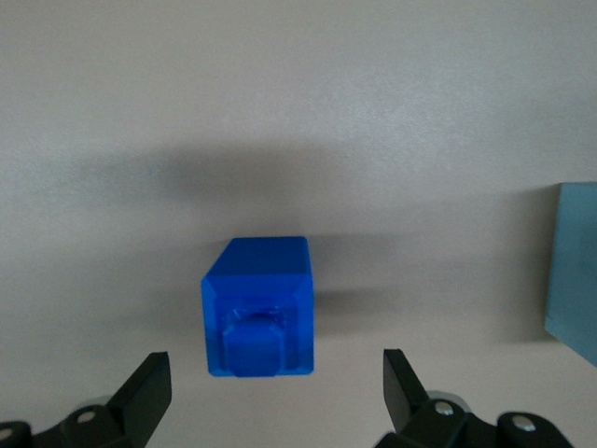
Question: Report the point-to-point distance between the surface at (529, 411) and the surface at (93, 356). [cm]
Answer: Just about 28.2 cm.

Question: What is the depth value of the surface at (529, 411) in cm?
Answer: Close to 22.8 cm.

Question: The surface at (93, 356) is how far from the camera in cm?
Answer: Its depth is about 22.9 cm.

Question: Tell me the distance between the surface at (453, 391) and the surface at (286, 168). [cm]
Answer: My estimate is 17.5 cm.

Question: How far is the surface at (453, 391) from where the picture was taken in cm?
Answer: It's roughly 22.6 cm from the lens.

